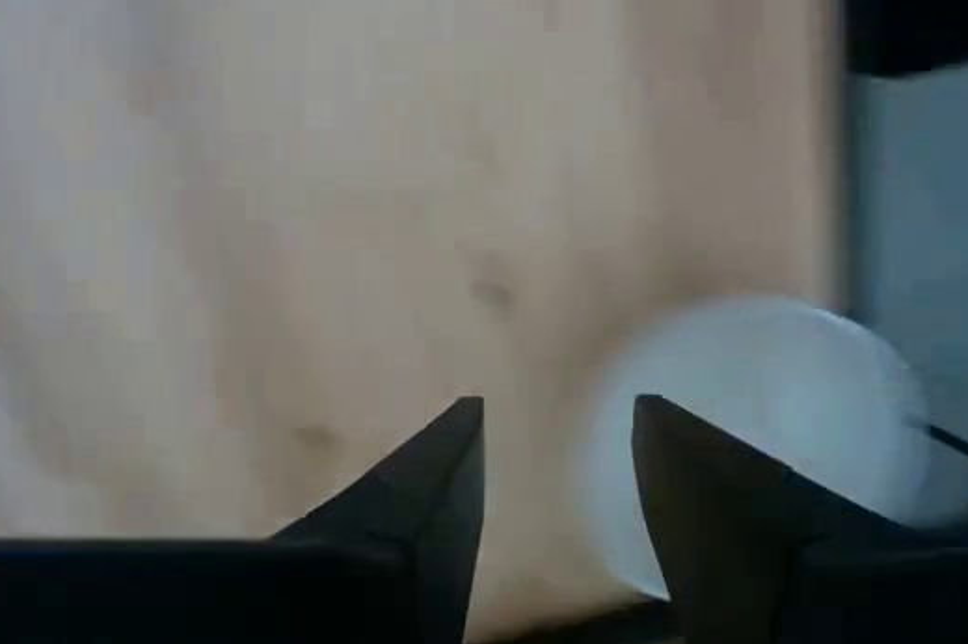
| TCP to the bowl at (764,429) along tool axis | 20.5 centimeters. |
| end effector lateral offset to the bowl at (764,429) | Right 14.6 centimeters. |
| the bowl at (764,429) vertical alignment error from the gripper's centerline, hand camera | Down 11.8 centimeters. |
